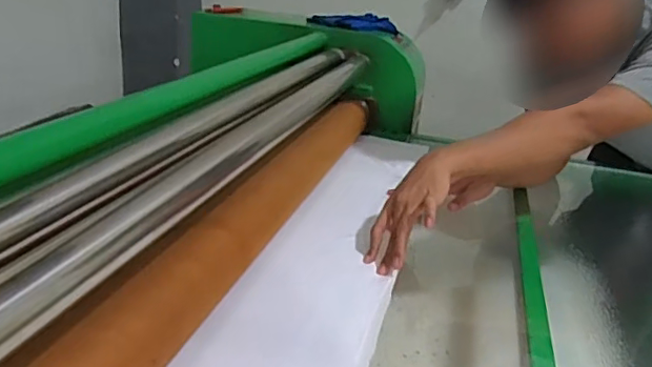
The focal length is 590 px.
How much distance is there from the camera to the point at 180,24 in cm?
211.6

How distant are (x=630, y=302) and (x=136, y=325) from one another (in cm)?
134.6

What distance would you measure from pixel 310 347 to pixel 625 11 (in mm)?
851

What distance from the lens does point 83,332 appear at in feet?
1.684

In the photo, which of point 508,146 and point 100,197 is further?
point 508,146

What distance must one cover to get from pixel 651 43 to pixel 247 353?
0.841 meters

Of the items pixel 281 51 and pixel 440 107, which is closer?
pixel 281 51

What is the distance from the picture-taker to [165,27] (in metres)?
2.099

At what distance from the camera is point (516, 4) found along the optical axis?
1091 millimetres

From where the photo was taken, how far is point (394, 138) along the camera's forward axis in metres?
1.462

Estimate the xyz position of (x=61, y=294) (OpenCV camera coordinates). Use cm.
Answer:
(-18.9, 8.0, 42.8)

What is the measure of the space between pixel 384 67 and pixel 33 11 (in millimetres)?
940

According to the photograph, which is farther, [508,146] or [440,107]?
[440,107]

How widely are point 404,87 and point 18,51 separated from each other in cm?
99.5

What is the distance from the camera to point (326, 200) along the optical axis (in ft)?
3.463

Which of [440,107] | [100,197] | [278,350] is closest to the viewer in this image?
[100,197]

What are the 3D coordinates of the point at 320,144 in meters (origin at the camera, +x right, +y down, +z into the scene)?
(-0.011, -0.073, 1.115)

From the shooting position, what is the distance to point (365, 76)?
1437 mm

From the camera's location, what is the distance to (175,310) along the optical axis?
590 mm

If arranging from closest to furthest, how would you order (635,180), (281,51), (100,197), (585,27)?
(100,197), (585,27), (281,51), (635,180)

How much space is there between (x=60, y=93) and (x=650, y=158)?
1.540 meters

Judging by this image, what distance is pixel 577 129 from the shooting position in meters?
0.951

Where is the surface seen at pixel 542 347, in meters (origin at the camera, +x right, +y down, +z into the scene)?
(0.263, 0.200, 0.714)
